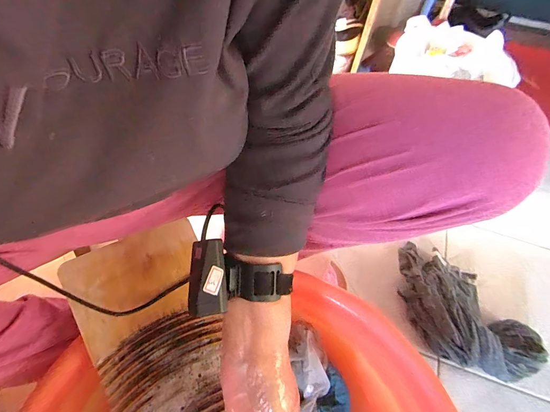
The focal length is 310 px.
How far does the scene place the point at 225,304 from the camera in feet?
0.943

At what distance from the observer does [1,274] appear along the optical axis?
1.074 ft

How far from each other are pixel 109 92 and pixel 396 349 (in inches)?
17.49

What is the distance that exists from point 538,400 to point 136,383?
645mm

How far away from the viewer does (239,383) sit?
305 mm

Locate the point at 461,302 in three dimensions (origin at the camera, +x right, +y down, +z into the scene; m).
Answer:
(0.333, 0.173, 0.576)

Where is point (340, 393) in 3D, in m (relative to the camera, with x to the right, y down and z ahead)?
(0.092, 0.266, 0.447)

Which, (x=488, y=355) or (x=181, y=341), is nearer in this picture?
(x=181, y=341)

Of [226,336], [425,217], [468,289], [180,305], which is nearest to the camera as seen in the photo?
[425,217]

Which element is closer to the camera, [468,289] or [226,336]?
[226,336]

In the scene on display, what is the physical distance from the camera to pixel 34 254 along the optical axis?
1.014 feet

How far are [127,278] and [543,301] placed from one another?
0.792 meters

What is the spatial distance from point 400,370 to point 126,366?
357mm

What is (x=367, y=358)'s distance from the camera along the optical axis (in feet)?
1.539

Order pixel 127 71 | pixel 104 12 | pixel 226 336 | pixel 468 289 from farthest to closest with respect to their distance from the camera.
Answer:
1. pixel 468 289
2. pixel 226 336
3. pixel 127 71
4. pixel 104 12

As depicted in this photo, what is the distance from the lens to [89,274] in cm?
37.9

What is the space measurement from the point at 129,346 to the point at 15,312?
0.494 feet

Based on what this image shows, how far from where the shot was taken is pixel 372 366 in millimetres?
468

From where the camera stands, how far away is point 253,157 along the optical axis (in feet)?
0.949

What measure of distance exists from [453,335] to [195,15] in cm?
61.3

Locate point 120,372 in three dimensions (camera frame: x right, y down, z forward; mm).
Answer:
(-191, 205, 375)

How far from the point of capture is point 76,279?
0.374 meters

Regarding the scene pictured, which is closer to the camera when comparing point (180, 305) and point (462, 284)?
point (180, 305)
